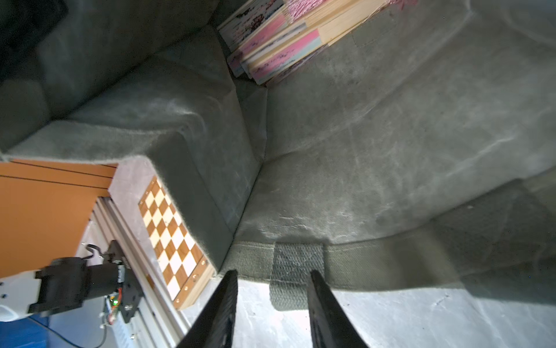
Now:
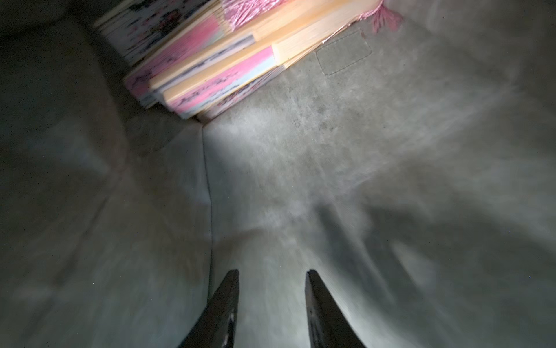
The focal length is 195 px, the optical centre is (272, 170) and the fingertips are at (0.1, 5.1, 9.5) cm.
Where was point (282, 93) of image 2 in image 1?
[323, 62]
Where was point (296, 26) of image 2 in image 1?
[335, 13]
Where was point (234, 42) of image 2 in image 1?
[293, 28]
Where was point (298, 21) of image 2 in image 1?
[337, 10]
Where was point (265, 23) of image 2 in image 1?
[313, 13]
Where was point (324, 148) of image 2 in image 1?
[349, 95]
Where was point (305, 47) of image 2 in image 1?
[345, 29]
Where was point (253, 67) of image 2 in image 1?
[304, 45]
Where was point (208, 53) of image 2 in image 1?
[276, 36]
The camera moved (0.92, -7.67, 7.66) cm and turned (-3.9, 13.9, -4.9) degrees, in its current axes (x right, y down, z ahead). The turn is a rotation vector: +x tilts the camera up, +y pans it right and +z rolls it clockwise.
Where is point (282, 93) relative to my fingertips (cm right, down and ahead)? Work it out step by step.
Same point in image 1: (323, 62)
Lens distortion: small, but non-square pixels can throw off triangulation
Depth by eye ~ 20.5 cm
Right of the camera ~ 1.1 cm
Down from the camera ~ -7.5 cm
From the fingertips = (right, down, depth) - fingertips = (1.1, -7.5, 20.5) - (0.1, 5.1, 9.5) = (1.0, -12.6, 11.0) cm
Between the fingers? no
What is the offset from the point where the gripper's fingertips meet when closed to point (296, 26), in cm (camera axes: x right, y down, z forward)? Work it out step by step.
Same point in image 1: (335, 13)
Lens distortion: small, but non-square pixels can throw off triangulation
Depth by eye ~ 17.2 cm
Right of the camera ~ 2.1 cm
Down from the camera ~ -11.8 cm
From the fingertips = (right, down, depth) - fingertips = (2.1, -11.8, 17.2) - (0.1, 5.1, 9.5) = (2.0, -16.9, 7.7) cm
Between the fingers? no
